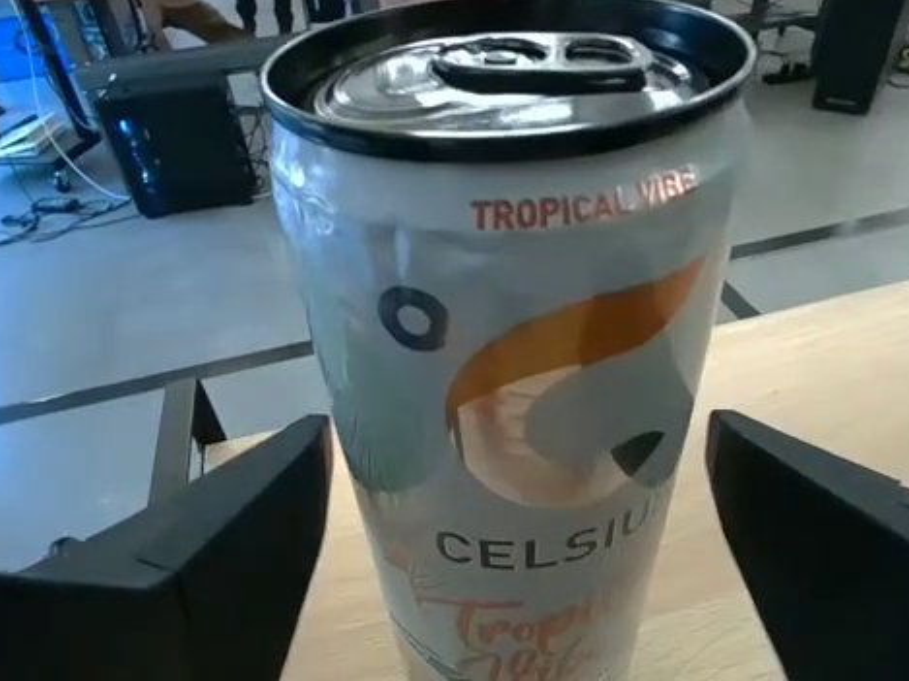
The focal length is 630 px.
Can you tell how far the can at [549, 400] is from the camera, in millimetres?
78mm
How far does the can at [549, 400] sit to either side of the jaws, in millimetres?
right 1mm
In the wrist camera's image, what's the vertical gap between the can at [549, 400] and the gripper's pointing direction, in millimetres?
up 21mm
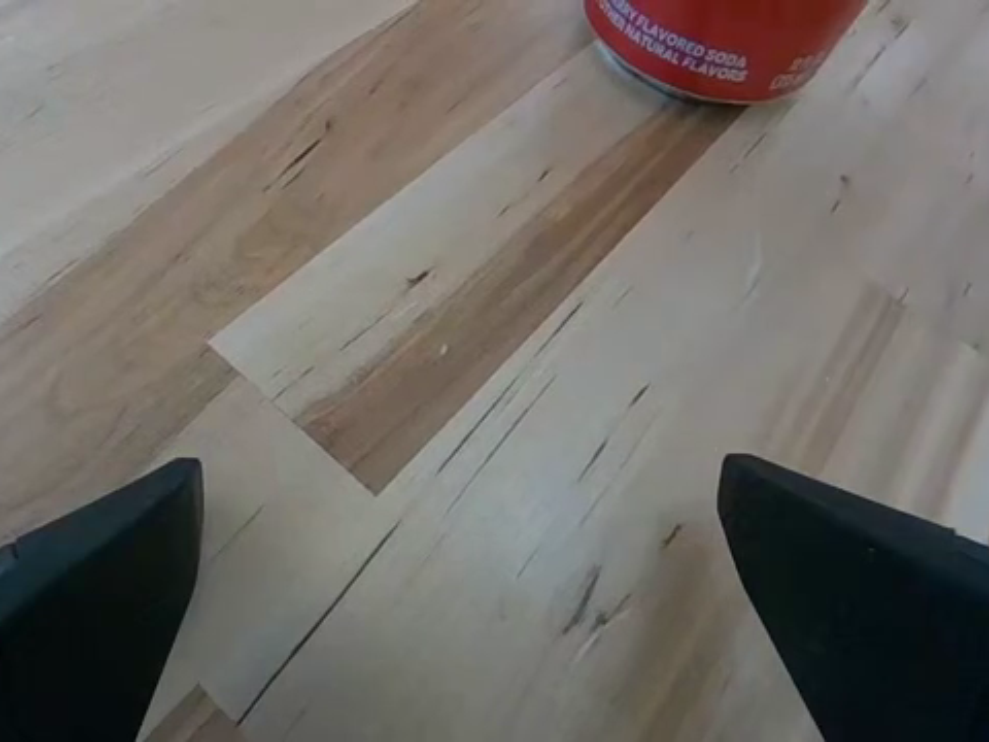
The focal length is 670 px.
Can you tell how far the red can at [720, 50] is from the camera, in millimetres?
156mm
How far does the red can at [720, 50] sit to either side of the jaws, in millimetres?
right 65mm
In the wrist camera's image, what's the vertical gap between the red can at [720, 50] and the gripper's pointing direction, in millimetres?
up 74mm
